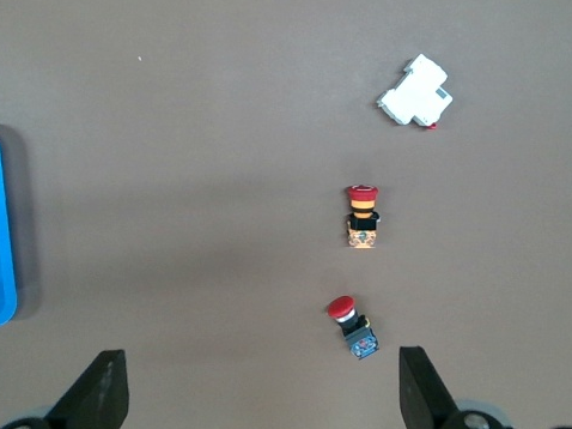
depth from camera for the spot at (482, 143)
Answer in cm. 58.9
What depth would a depth sensor at the camera report for the spot at (348, 61)? Answer in cm. 57.3
Estimate depth: the spot at (559, 387). Answer in cm. 65.4
Depth estimate for the spot at (318, 194), please. Answer in cm. 60.7
What's the camera's distance to the spot at (485, 173)? Answer in cm. 59.7
How much distance separates the camera from the spot at (438, 271)? Answer in cm. 62.4
How far away does the spot at (160, 216) sit from the point where this was shot? Answer in cm. 61.6
